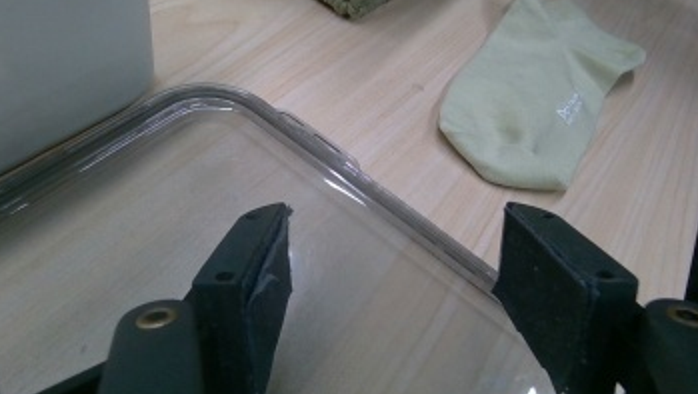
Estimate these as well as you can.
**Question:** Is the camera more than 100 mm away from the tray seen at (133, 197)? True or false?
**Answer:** True

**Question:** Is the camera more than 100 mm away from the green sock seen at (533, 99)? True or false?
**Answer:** True

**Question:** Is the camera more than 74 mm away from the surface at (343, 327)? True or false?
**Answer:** True

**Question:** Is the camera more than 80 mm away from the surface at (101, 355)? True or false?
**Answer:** True

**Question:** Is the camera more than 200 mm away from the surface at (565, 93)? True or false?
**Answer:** True

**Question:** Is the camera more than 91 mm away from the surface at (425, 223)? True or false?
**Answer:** True

